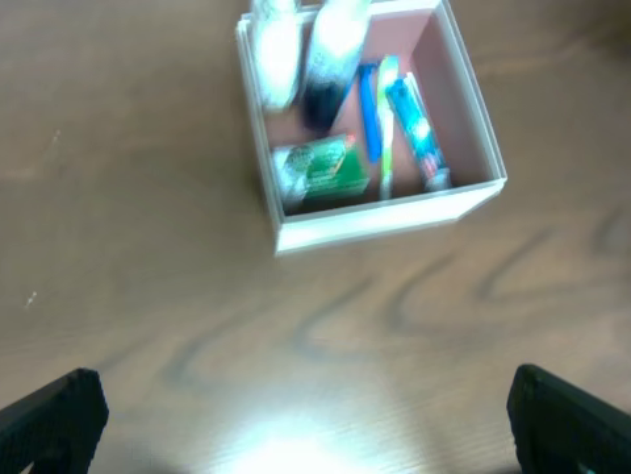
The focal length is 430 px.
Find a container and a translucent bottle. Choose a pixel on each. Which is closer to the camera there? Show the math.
Container: pixel (414, 32), depth: about 42.6 cm
Translucent bottle: pixel (276, 26), depth: about 30.0 cm
Compare the depths: 30.0 < 42.6
Answer: translucent bottle
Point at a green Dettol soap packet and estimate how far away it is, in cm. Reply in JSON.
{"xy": [321, 173], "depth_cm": 40.3}
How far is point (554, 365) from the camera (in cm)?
40.4
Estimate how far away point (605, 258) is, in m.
0.43
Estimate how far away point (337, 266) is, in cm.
41.6
